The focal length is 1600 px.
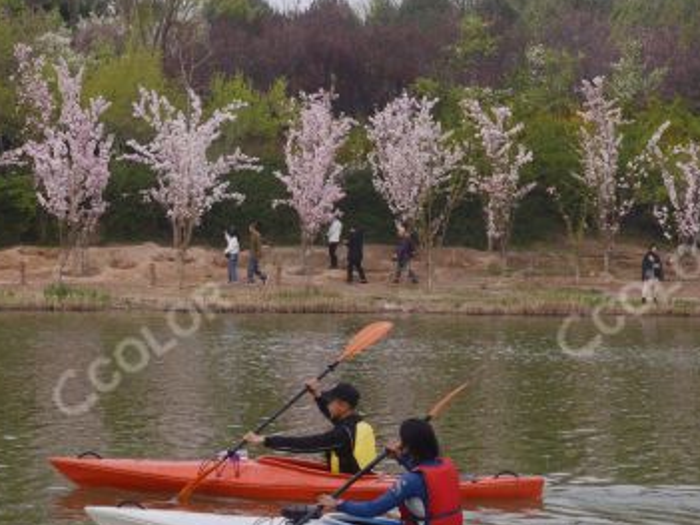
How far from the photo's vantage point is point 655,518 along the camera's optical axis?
55.2ft

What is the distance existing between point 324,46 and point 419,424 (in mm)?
51361

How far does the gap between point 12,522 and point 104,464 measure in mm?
1692

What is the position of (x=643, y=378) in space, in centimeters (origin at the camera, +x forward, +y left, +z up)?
(2903, -537, -212)

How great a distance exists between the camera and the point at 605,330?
38733 millimetres

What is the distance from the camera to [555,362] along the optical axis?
103 feet

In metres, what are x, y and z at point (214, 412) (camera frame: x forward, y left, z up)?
(24.23, 2.04, -2.26)

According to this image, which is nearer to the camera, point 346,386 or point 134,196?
point 346,386

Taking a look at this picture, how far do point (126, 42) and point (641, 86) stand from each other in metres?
19.1

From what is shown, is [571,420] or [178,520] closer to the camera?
[178,520]

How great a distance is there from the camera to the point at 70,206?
48927mm

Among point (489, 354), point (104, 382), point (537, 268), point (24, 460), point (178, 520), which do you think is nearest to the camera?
point (178, 520)

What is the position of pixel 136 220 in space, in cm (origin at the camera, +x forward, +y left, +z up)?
(5423, 714, 140)

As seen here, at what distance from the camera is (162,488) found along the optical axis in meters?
18.2

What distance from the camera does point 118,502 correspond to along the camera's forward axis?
58.1 ft

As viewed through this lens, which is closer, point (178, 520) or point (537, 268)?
point (178, 520)

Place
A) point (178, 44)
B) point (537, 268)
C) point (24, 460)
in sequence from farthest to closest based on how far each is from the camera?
point (178, 44) → point (537, 268) → point (24, 460)

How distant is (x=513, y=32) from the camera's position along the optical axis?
68725 mm

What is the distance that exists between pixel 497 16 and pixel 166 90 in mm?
23373

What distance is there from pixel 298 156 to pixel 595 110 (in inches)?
377

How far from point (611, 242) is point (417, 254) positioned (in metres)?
6.43

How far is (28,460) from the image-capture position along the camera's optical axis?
800 inches

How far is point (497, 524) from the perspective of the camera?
16847 mm
